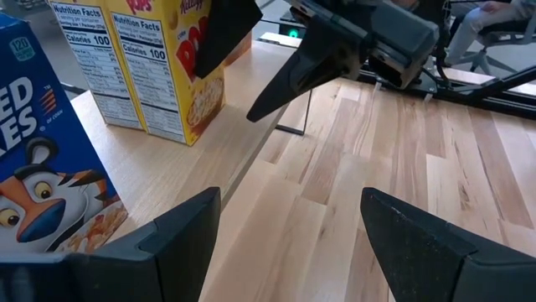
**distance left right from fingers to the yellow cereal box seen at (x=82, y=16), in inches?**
5.2 in to the left

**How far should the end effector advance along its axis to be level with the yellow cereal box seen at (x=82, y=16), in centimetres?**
9.5 cm

